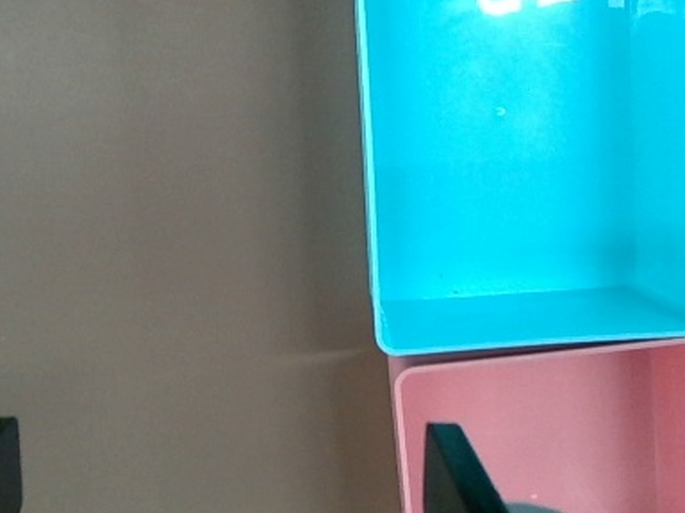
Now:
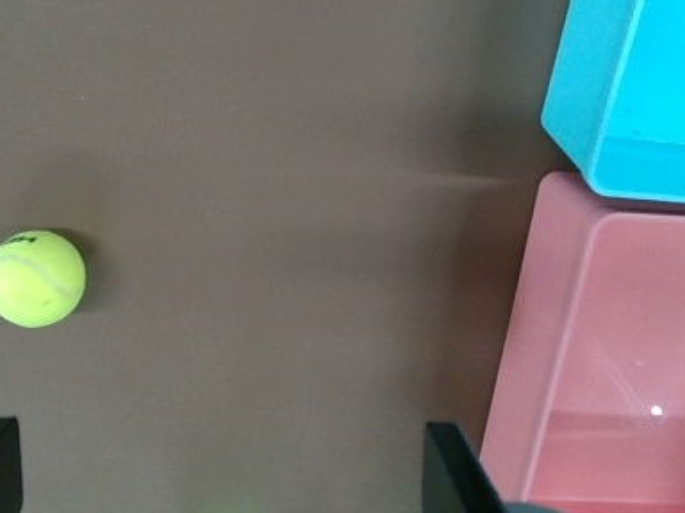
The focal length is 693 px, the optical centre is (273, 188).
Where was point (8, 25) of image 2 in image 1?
out of view
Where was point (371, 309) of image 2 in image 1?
[273, 482]
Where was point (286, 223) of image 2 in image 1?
[181, 417]
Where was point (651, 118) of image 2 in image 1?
[468, 275]
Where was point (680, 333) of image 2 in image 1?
[561, 462]
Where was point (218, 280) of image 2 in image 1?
[134, 477]
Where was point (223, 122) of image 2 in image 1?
[113, 339]
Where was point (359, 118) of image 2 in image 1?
[222, 318]
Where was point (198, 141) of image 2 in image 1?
[96, 359]
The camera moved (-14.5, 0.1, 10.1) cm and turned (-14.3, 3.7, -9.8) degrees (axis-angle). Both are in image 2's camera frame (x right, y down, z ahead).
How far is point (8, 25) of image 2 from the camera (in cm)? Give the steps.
Same point in image 1: out of view, so can't triangulate
Depth by eye: about 45.6 cm
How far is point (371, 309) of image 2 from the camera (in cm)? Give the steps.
Same point in image 1: (273, 482)
Lens distortion: small
Corrected for the turn = (273, 482) rotated by (14.3, -3.7, 9.8) degrees = (197, 288)
Disparity in x = 197 - 371 = -174 px
Pixels from centre = 197 - 273 = -76 px
Depth = (focal length * move right - pixels from centre * move ahead) / disparity = (693 * (-14.5) - (-76) * 10.1) / (-174) = (-10048.5 - (-767.6)) / (-174) = -9280.9 / (-174) = 53.3 cm
